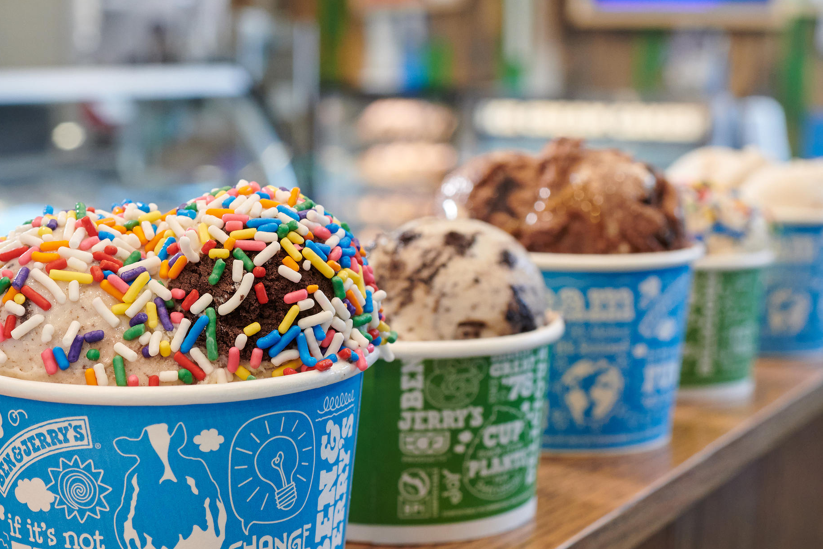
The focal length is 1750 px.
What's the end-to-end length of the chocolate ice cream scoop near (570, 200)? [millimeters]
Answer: Approximately 78 mm.
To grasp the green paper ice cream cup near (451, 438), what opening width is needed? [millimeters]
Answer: Approximately 79 mm.
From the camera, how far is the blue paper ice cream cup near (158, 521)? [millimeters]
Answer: Approximately 390 mm.
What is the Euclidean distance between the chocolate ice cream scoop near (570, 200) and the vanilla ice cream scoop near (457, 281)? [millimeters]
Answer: Approximately 88 mm.
